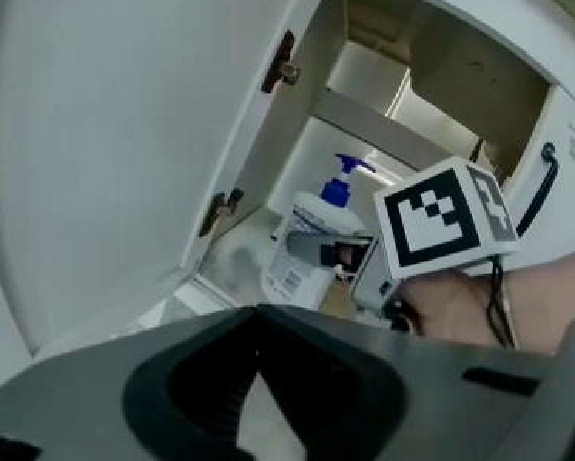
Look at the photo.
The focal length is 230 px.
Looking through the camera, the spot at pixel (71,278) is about 4.7 in away.
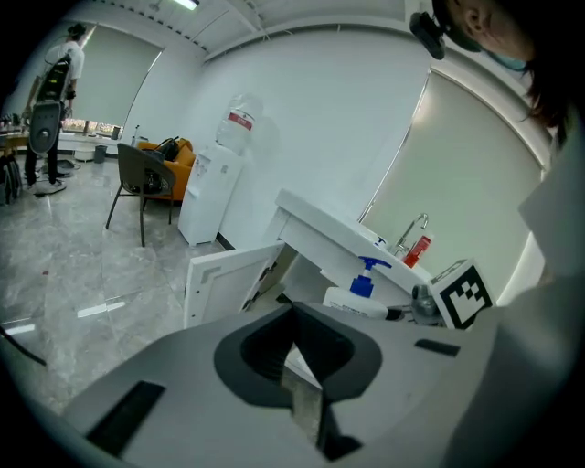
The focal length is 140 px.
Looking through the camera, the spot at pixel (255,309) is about 25.7 in away.
